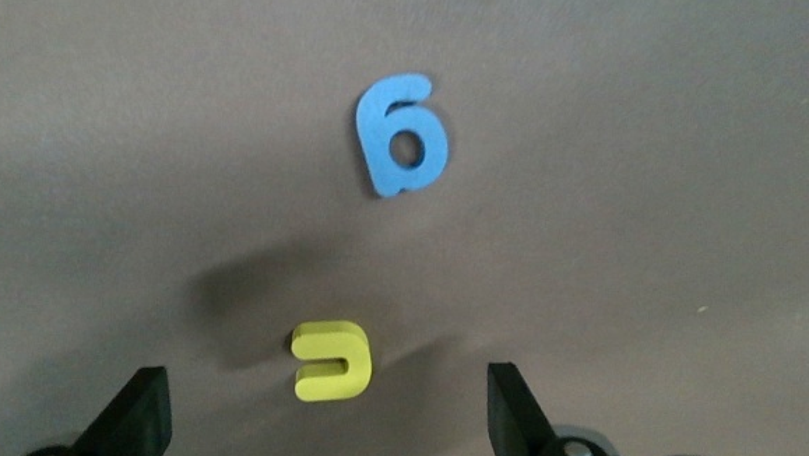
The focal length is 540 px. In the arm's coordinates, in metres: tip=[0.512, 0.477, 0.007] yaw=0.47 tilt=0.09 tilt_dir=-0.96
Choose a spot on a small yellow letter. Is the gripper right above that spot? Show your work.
Small yellow letter: pixel (330, 361)
Going straight down, the gripper lands at: (329, 363)
Offset right in the image ~ 0.000 m
Offset up in the image ~ -0.003 m
Image right, in the arm's axes = (cos(yaw), sin(yaw)) = (cos(0.47), sin(0.47)) = (0.892, 0.453)
Image up, in the arm's axes = (-sin(yaw), cos(yaw)) = (-0.453, 0.892)
Move = offset right * image right + offset up * image up = 0.000 * (0.892, 0.453) + (-0.003) * (-0.453, 0.892) = (0.001, -0.003) m
Target = tip + move = (0.512, 0.477) + (0.001, -0.003) = (0.513, 0.474) m
Length of the move = sqrt(0.001**2 + (-0.003)**2) = 0.003 m
Lined up (within 0.02 m)? 0.003 < 0.02, so yes
